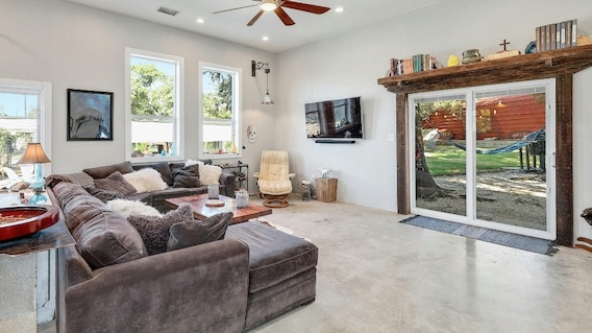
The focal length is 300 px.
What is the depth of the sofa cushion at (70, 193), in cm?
261.8
